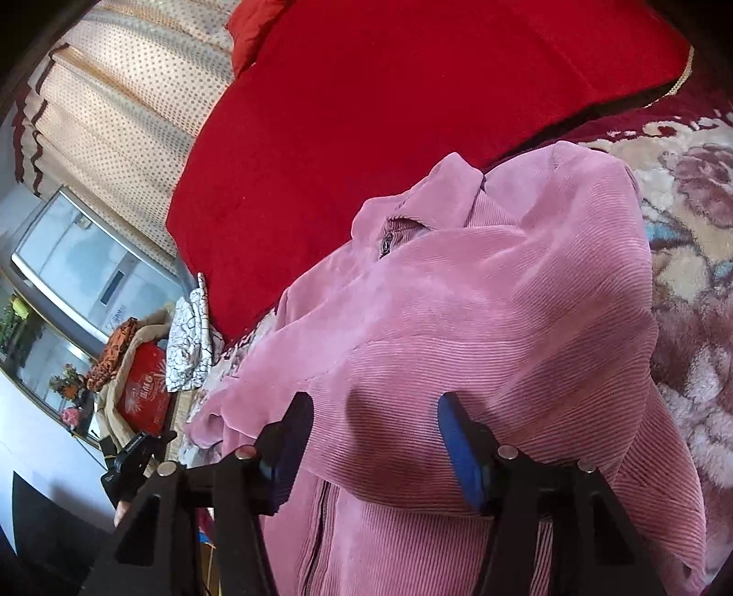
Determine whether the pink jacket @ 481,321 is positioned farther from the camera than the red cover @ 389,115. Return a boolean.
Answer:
False
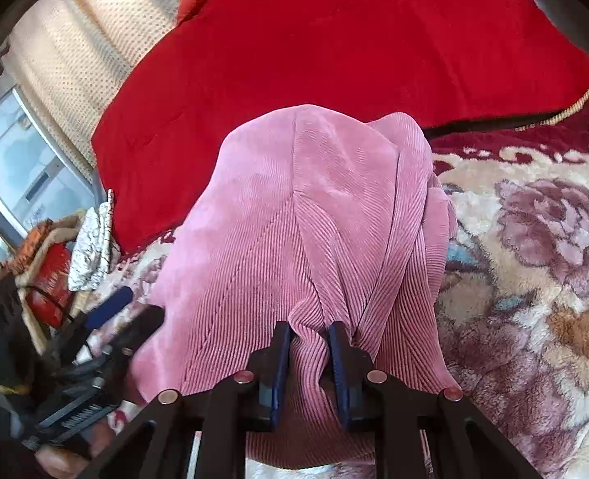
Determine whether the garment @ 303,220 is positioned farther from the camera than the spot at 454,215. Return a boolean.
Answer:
False
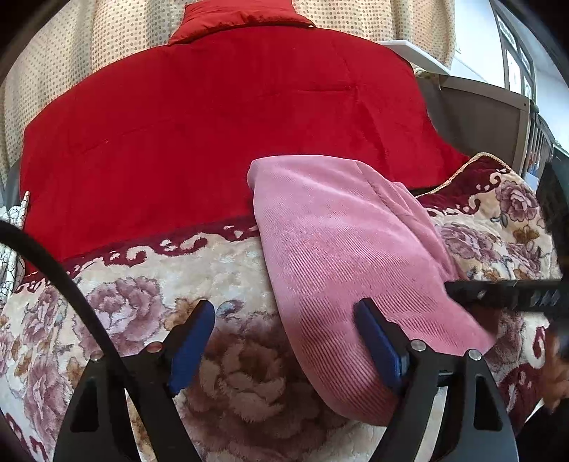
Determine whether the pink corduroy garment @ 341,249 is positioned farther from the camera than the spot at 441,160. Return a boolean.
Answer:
False
